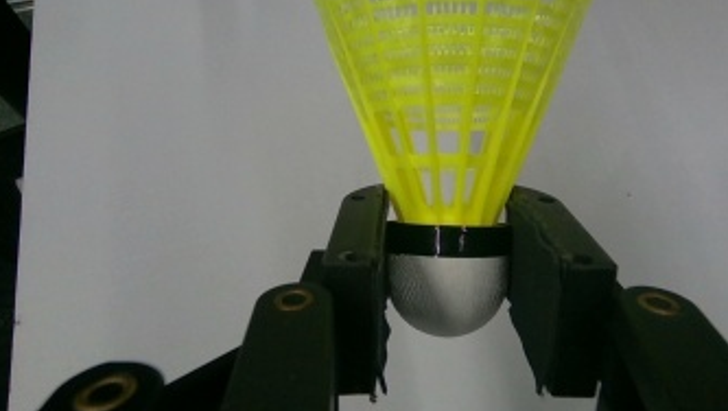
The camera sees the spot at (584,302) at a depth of 7.0 cm.
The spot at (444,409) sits 17.4 cm from the camera.
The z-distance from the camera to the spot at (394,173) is 7.8 cm.
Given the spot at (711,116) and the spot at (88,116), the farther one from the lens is the spot at (88,116).
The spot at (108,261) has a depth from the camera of 21.0 cm.
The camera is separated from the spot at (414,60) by 6.9 cm.
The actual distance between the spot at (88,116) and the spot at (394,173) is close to 21.0 cm.
